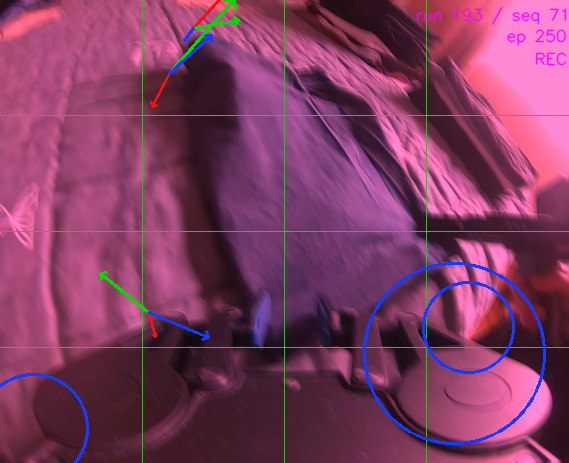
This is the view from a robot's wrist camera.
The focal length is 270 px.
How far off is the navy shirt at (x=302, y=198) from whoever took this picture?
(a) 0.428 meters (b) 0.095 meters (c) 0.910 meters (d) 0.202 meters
d
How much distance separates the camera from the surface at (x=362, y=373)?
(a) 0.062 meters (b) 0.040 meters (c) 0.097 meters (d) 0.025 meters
a
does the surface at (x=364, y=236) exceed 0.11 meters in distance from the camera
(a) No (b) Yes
b
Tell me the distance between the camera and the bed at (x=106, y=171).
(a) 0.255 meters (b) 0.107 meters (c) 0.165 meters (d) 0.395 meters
c
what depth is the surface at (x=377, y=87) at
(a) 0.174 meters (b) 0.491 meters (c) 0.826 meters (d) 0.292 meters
b
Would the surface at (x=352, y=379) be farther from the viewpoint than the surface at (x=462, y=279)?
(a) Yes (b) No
b
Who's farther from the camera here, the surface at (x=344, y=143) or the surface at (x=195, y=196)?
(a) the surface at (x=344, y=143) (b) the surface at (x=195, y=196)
a
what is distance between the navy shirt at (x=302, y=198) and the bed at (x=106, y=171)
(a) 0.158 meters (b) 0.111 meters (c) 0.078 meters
a
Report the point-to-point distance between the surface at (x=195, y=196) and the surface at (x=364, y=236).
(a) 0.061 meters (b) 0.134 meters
b
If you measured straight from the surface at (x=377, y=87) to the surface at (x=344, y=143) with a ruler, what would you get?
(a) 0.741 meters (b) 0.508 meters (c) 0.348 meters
c
